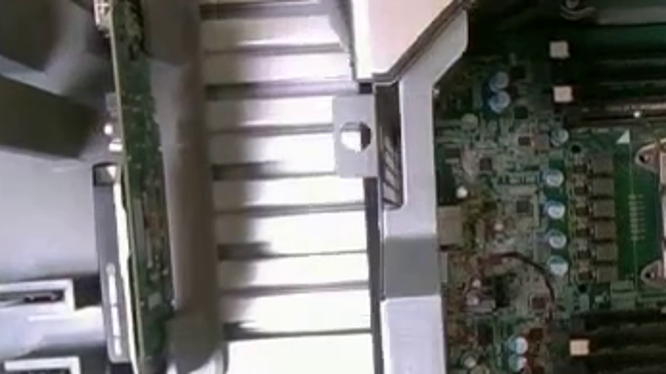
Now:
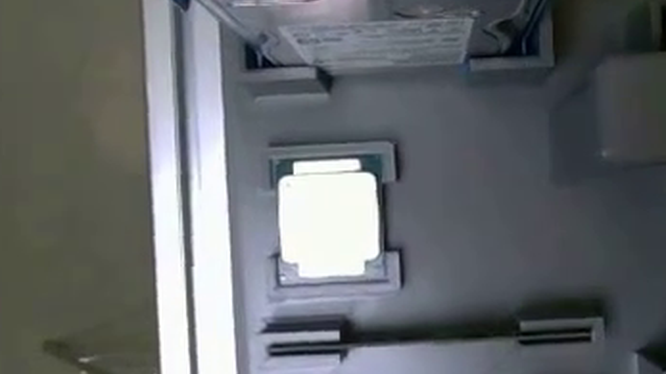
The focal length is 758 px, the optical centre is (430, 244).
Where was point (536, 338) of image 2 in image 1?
[15, 299]
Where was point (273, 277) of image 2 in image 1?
out of view
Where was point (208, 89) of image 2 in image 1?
out of view
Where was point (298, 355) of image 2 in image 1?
out of view
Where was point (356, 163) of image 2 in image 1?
out of view
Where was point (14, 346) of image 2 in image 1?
out of view
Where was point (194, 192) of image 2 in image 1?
out of view
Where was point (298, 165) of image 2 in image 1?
out of view
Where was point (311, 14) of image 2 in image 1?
out of view
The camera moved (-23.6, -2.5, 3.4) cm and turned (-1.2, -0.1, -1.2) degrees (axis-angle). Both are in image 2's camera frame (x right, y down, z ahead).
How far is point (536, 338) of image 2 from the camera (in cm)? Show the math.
In image 1: (15, 299)
Lens distortion: small
With the camera's turn undone = (15, 299) rotated by (1.2, 0.1, 1.2) degrees = (16, 274)
Shift in x = 16 − 536 = -520 px
Pixels from centre = 16 − 430 = -414 px
Depth = (focal length × move right − pixels from centre × move ahead) ÷ shift = (758 × (-23.6) − (-414) × 3.4) ÷ (-520) = (-17888.8 − (-1407.6)) ÷ (-520) = -16481.2 ÷ (-520) = 31.7 cm
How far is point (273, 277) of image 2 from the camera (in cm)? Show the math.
In image 1: out of view, so can't triangulate
Depth by eye ≈ 32.4 cm
